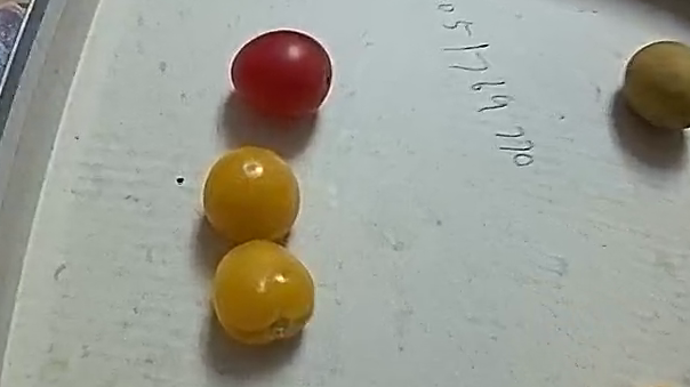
What's the grasp width for the yellow tomato at column 259, row 284?
=> Close to 2.1 cm.
What's the grasp width for the red cherry tomato at column 285, row 67?
=> Close to 2.4 cm.
Depth-wise, which is further back, the shallow white tray or the yellow tomato at column 259, row 284?
=> The shallow white tray is further away.
distance from camera to the red cherry tomato at column 285, row 67?
=> About 15.7 cm.
